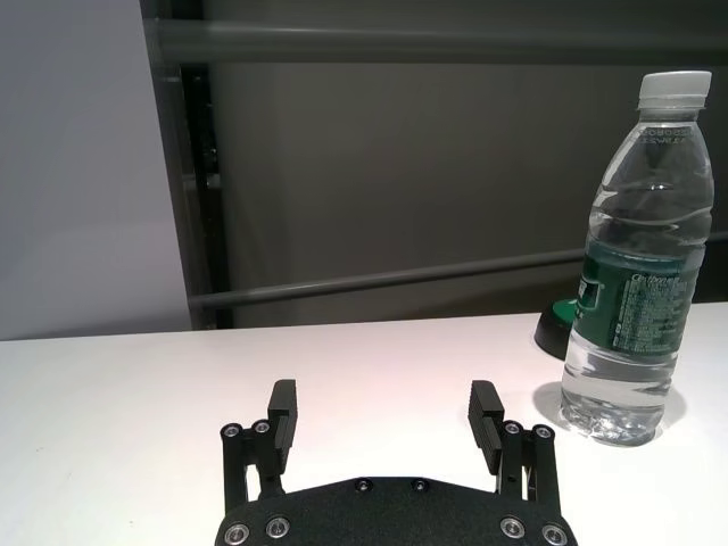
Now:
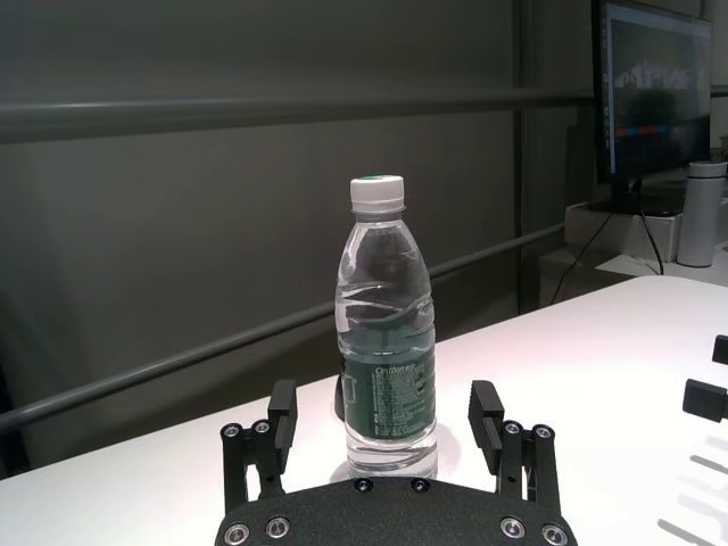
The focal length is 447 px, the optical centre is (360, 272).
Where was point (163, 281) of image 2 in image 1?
[360, 206]
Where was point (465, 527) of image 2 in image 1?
on the gripper
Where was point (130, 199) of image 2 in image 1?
[345, 125]
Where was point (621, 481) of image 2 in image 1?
out of view
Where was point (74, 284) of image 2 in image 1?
[290, 197]
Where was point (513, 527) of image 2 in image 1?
on the gripper
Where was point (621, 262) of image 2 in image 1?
out of view
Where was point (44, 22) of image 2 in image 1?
out of view
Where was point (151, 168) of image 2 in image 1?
[368, 97]
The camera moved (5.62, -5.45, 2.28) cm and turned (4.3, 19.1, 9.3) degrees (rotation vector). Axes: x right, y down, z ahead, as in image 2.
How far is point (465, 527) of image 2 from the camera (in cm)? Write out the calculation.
Match in image 1: it moves with the camera, so can't triangulate
Depth by eye ≈ 9.4 cm
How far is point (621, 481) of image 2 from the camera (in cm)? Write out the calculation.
Match in image 1: out of view, so can't triangulate
Depth by eye ≈ 30.9 cm
